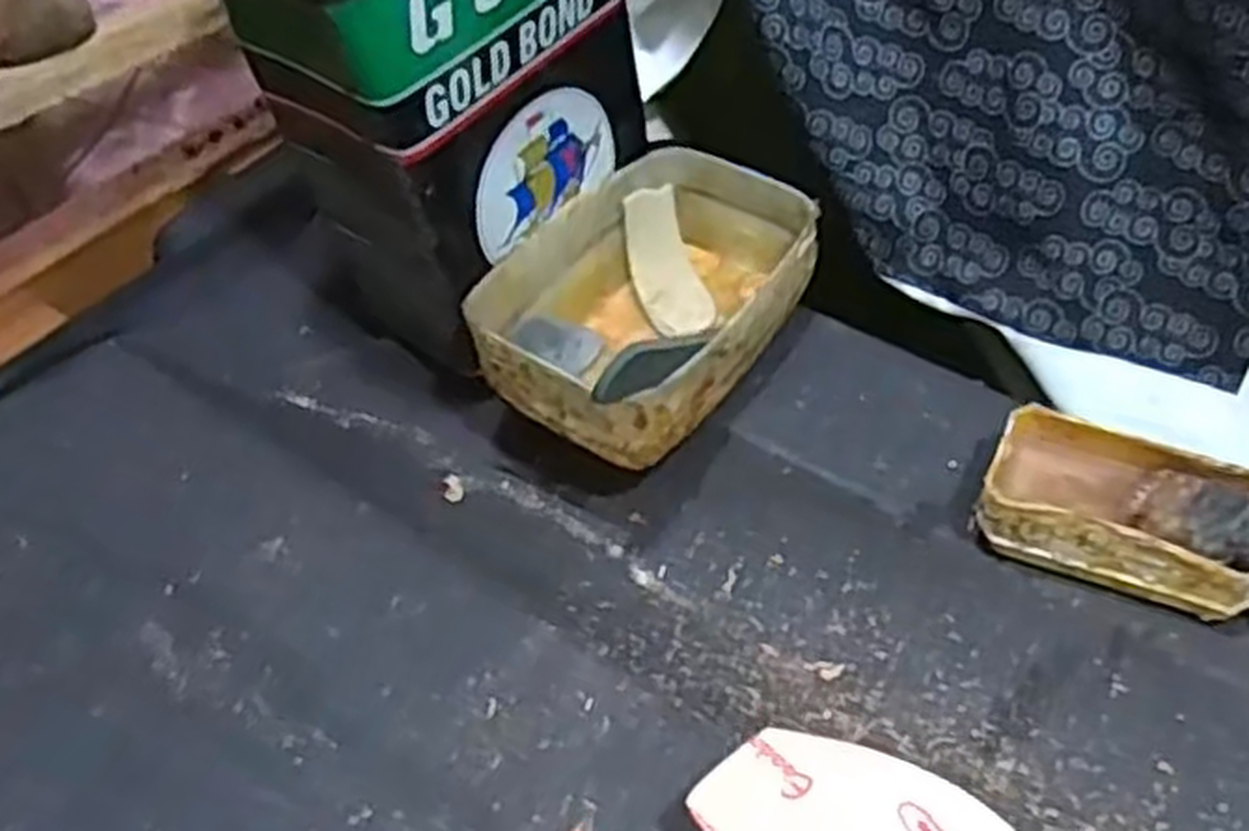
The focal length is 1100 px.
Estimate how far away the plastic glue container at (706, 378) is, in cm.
58.3
